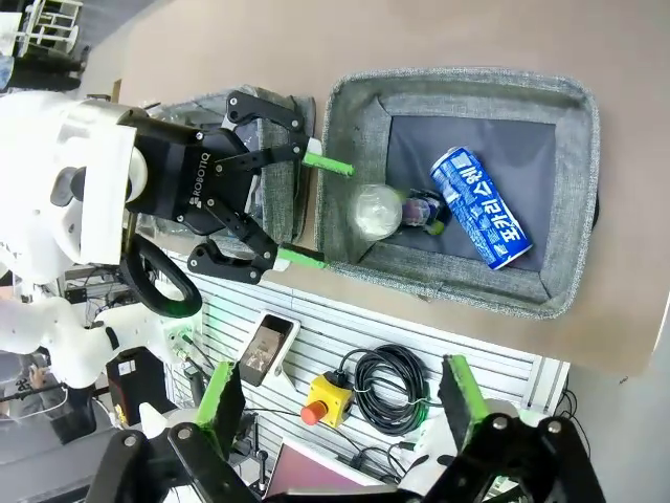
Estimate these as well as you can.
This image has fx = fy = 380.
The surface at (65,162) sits 21.3 centimetres from the camera.
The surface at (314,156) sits 27.0 centimetres from the camera.
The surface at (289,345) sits 73.0 centimetres from the camera.
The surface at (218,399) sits 11.5 centimetres from the camera.
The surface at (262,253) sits 28.0 centimetres from the camera.
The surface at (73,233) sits 21.4 centimetres from the camera.
